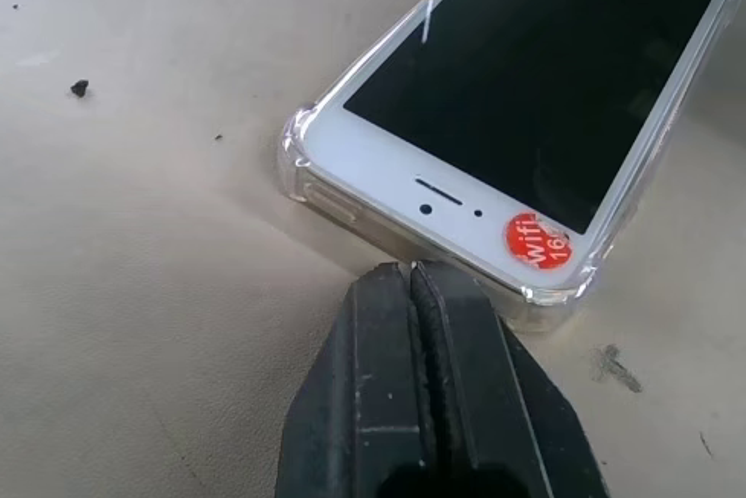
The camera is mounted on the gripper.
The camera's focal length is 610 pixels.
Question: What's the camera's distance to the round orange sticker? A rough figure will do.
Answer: ~0.10m

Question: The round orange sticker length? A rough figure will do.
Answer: ~0.01m

